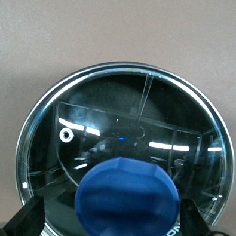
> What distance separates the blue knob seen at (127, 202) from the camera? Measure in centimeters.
Close to 13.3cm.
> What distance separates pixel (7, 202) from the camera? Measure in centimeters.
Close to 27.8cm.
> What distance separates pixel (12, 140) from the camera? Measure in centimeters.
Close to 26.7cm.
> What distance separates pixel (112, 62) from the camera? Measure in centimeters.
Close to 17.5cm.
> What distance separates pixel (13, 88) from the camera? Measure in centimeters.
Close to 25.8cm.
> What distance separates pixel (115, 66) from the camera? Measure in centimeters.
Close to 17.4cm.
